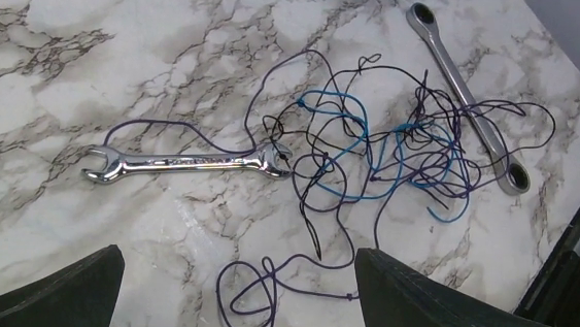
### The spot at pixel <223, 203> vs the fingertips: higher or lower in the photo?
higher

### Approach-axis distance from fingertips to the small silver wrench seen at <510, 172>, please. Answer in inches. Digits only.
8.5

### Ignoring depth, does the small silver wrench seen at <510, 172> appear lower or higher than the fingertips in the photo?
higher

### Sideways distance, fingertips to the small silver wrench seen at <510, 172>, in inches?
right: 10.6

